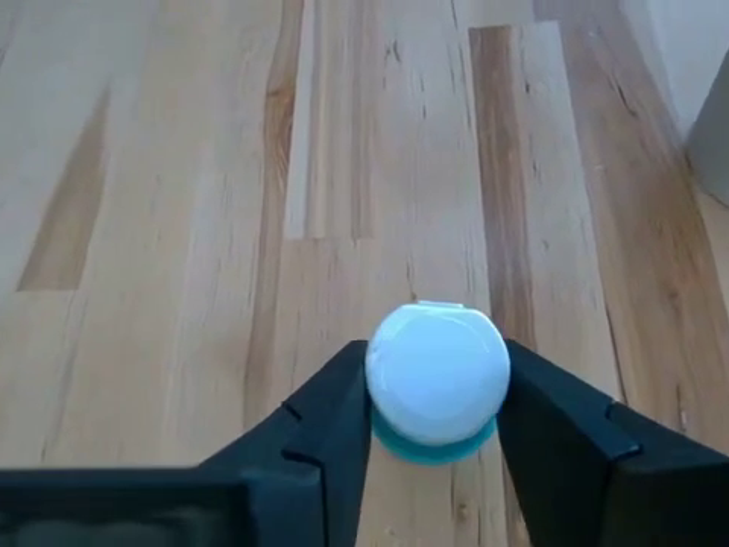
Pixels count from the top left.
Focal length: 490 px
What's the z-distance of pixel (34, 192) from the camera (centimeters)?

The camera is 25.4 cm from pixel (34, 192).

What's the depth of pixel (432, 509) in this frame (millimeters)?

Around 171 mm.

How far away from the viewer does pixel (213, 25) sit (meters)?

Looks like 0.278 m.

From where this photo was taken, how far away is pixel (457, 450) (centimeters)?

It's 9.4 cm away.

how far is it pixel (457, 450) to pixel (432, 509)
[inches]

They're about 3.6 in apart.

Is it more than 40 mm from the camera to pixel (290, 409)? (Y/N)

Y

